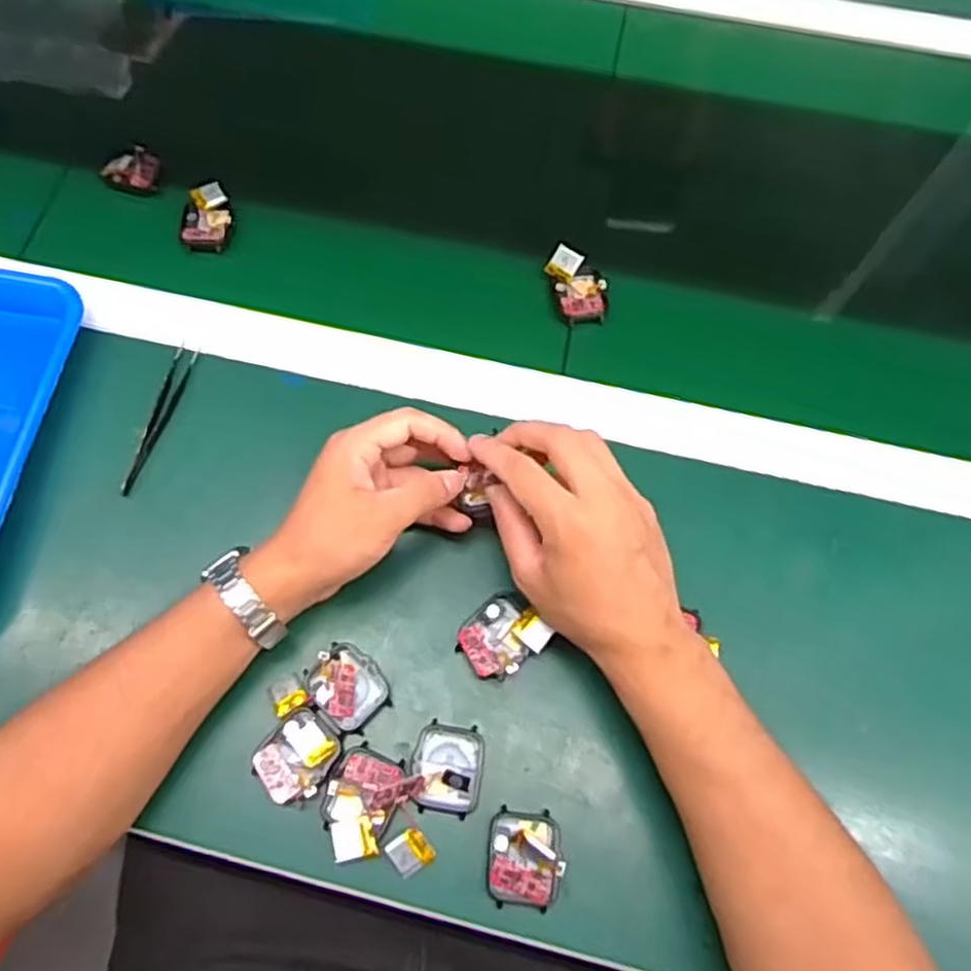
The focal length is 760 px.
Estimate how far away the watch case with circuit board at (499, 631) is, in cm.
45.3
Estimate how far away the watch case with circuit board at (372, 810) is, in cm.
41.3
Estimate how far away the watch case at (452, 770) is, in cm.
42.8
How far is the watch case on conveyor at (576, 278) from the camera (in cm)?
54.3
